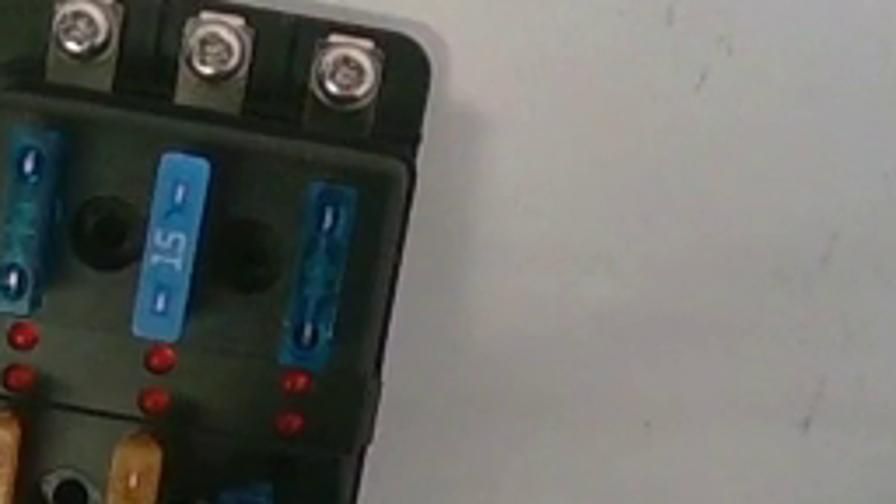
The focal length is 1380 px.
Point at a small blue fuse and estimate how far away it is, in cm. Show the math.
Location: (36, 152)
Edges: (11, 314), (38, 127)
Apparent size = √((38 − 11)² + (314 − 127)²) = 189 px
Physical size ≈ 2.1 cm
Depth = focal length × physical size ÷ apparent size = 1380 × 2.1 ÷ 189 = 15.3 cm
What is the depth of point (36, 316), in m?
0.15
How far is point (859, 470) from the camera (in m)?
0.17
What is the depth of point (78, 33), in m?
0.15
